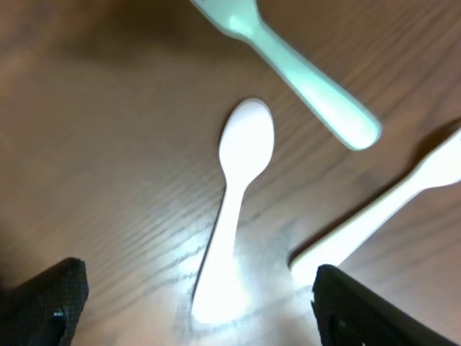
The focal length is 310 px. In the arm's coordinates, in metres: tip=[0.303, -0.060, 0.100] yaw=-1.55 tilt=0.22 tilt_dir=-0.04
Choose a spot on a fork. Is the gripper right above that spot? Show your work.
Fork: at (455, 158)
Spot straight below the gripper: (196, 187)
Gap right in the picture ≈ 0.170 m
Gap up in the picture ≈ 0.021 m
Picture right, in the arm's axes = (cos(yaw), sin(yaw)) = (cos(-1.55), sin(-1.55)) = (0.021, -1.000)
Picture up, in the arm's axes = (-sin(yaw), cos(yaw)) = (1.000, 0.021)
Move = gap right × picture right + gap up × picture up = 0.170 × (0.021, -1.000) + 0.021 × (1.000, 0.021) = (0.025, -0.170) m
Goal = tip + move = (0.303, -0.060) + (0.025, -0.170) = (0.328, -0.230) m
Length of the move = √(0.025² + (-0.170)²) = 0.172 m
Lined up (within 0.02 m)? 0.172 ≥ 0.02, so no
